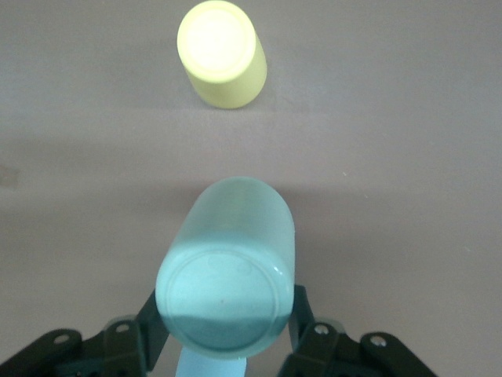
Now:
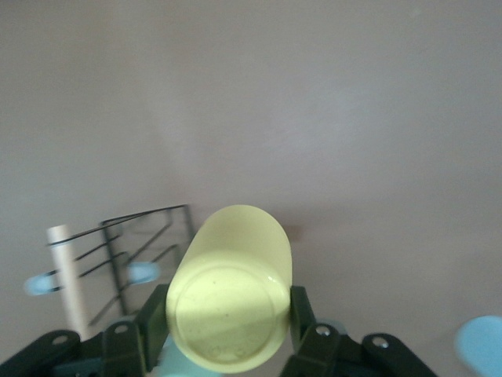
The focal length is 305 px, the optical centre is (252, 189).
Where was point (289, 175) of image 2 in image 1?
[6, 101]
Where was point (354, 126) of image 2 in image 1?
[103, 61]
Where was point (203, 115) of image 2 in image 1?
out of view
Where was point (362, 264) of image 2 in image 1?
[80, 239]
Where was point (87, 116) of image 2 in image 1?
out of view
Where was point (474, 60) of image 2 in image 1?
[267, 18]
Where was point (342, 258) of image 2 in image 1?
[57, 225]
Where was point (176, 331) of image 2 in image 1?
moved
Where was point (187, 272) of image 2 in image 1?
moved
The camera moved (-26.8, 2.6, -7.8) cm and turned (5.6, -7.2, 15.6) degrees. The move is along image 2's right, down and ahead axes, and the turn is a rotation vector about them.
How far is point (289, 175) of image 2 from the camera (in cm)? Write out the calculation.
Match in image 1: (6, 101)
Lens distortion: small
With the camera's turn undone = (6, 101) rotated by (-5.6, 7.2, -15.6) degrees = (57, 195)
Parallax in x = 57 - 289 = -232 px
Pixels from centre = 57 - 252 = -195 px
Depth = (focal length * move right - pixels from centre * move ahead) / parallax = (305 * (-26.8) - (-195) * (-7.8)) / (-232) = (-8174 - 1521) / (-232) = -9695 / (-232) = 41.8 cm
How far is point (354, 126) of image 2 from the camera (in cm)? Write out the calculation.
Match in image 1: (103, 61)
Lens distortion: small
With the camera's turn undone = (103, 61) rotated by (-5.6, 7.2, -15.6) degrees = (129, 136)
Parallax in x = 129 - 354 = -225 px
Pixels from centre = 129 - 252 = -123 px
Depth = (focal length * move right - pixels from centre * move ahead) / parallax = (305 * (-26.8) - (-123) * (-7.8)) / (-225) = (-8174 - 959.4) / (-225) = -9133.4 / (-225) = 40.6 cm
